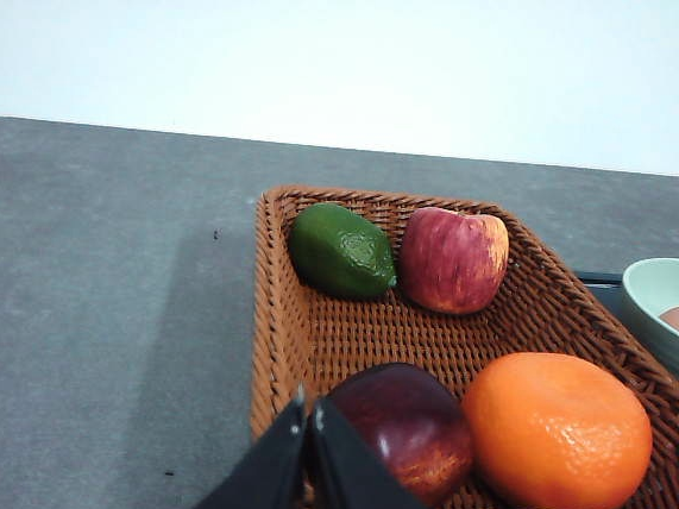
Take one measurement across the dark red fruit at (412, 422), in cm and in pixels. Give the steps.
Physical size ≈ 5.6 cm
Endpoints: (367, 369), (462, 482)
Size in the image = sqrt((462 - 367)^2 + (482 - 369)^2) = 148 px
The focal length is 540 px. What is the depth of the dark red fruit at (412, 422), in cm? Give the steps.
Distance = focal length * physical size / size in the image = 540 * 5.6 / 148 = 20.4 cm
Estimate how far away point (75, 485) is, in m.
0.242
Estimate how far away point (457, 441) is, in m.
0.208
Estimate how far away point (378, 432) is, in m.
0.200
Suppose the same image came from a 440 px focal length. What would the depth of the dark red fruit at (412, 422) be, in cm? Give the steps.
Distance = focal length * physical size / size in the image = 440 * 5.6 / 148 = 16.6 cm
